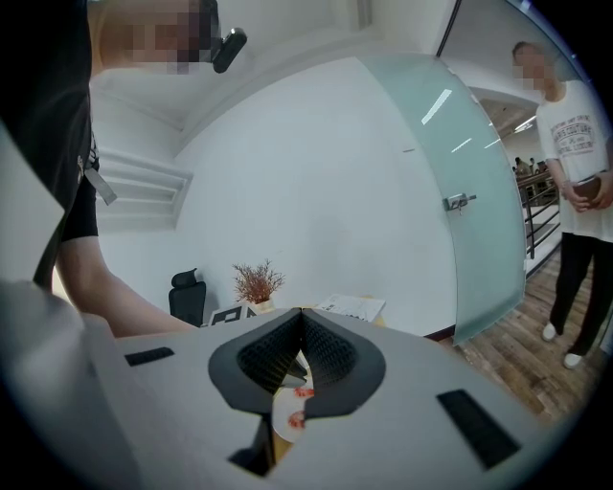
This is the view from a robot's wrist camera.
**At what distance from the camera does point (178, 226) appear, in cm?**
The distance between the lens and point (178, 226) is 132.4 cm.

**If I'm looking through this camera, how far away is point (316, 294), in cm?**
The distance between the lens and point (316, 294) is 97.3 cm.

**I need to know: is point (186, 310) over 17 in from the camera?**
Yes

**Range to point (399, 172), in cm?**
Measured from the camera, point (399, 172) is 77.3 cm away.

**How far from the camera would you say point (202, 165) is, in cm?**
The distance between the lens and point (202, 165) is 117.1 cm.

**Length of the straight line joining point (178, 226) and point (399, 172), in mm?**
The vector from point (178, 226) to point (399, 172) has a length of 2122 mm.

